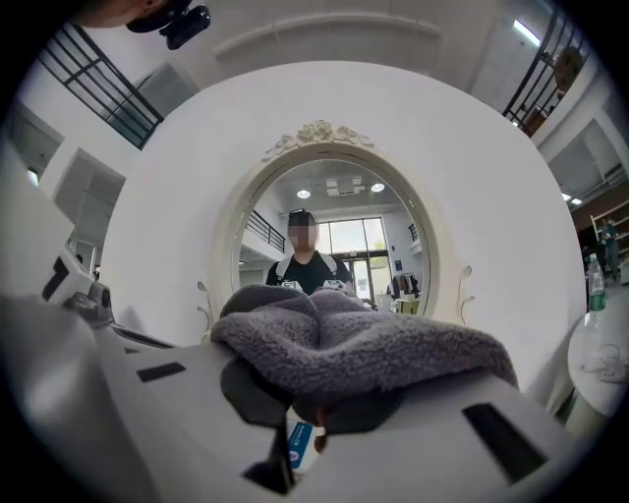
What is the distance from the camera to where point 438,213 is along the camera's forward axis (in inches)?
10.03

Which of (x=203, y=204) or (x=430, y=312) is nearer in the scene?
(x=430, y=312)

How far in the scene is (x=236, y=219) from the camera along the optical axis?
0.348 m

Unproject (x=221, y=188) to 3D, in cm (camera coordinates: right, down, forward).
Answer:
(-27.8, -18.3, 37.3)

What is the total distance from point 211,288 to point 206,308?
5.3 centimetres

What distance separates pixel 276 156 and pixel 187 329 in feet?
1.721

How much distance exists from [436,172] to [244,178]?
49.4 centimetres

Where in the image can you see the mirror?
(334, 227)

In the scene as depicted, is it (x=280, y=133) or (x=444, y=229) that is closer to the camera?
(x=444, y=229)

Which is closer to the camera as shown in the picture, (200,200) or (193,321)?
(193,321)

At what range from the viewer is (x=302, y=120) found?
1.271 ft

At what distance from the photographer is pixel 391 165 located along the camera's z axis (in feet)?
0.995

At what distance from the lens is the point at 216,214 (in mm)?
347

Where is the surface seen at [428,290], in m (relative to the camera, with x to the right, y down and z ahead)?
(0.224, 0.080, 0.256)

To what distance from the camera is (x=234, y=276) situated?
0.336 meters

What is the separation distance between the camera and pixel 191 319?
0.963 ft

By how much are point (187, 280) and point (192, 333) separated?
14.0 cm

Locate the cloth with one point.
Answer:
(364,345)

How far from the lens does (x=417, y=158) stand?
0.295 m
